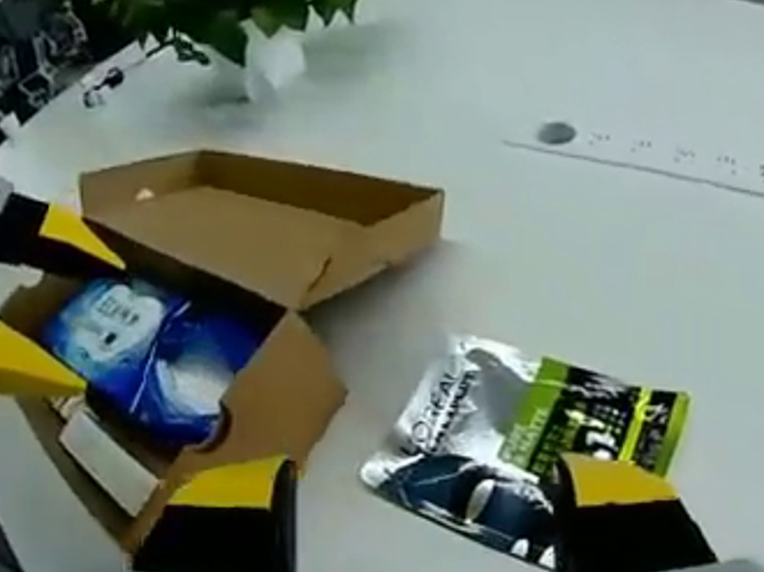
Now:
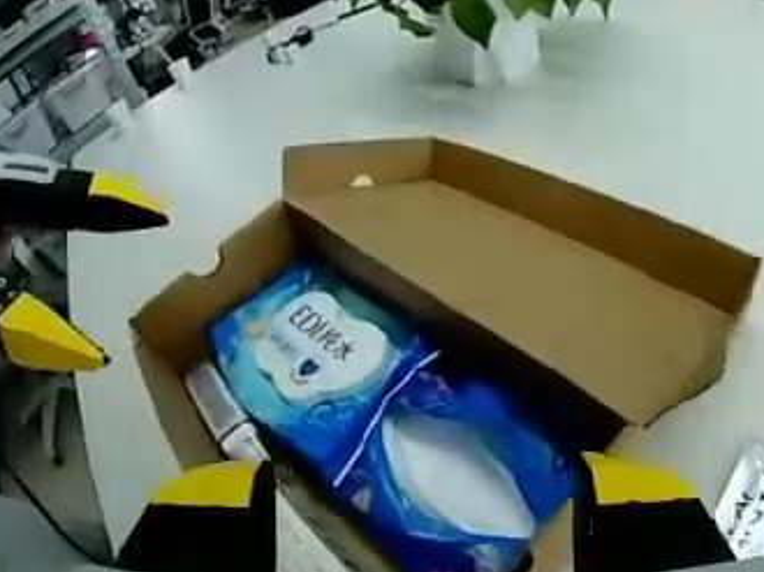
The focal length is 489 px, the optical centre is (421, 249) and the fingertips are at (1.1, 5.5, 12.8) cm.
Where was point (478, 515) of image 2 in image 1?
[210, 401]
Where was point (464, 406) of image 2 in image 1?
[205, 335]
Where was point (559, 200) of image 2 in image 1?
[283, 178]
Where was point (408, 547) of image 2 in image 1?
[174, 439]
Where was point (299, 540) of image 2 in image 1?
[103, 446]
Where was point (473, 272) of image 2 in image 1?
[210, 241]
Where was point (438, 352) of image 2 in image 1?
[189, 303]
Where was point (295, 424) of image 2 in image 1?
[104, 379]
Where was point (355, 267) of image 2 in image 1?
[138, 259]
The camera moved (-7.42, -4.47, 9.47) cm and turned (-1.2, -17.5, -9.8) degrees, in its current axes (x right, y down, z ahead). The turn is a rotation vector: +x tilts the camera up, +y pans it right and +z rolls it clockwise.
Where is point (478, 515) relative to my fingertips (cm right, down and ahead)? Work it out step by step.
Match in image 1: (210, 401)
Lens distortion: too large to triangulate
Estimated depth ≈ 18.2 cm
Right of the camera ≈ 2.4 cm
Down from the camera ≈ 11.1 cm
From the fingertips = (right, down, depth) - fingertips = (2.4, 11.1, 18.2) - (1.1, 5.5, 12.8) = (1.3, 5.6, 5.4) cm
If I closed now, would that point be between the fingertips? no
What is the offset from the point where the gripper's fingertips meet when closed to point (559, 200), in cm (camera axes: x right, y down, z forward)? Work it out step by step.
Match in image 1: (283, 178)
Lens distortion: too large to triangulate
Estimated depth ≈ 34.9 cm
Right of the camera ≈ 10.1 cm
Down from the camera ≈ -3.6 cm
From the fingertips = (right, down, depth) - fingertips = (10.1, -3.6, 34.9) - (1.1, 5.5, 12.8) = (9.0, -9.1, 22.1) cm
If I closed now, would that point be between the fingertips? no
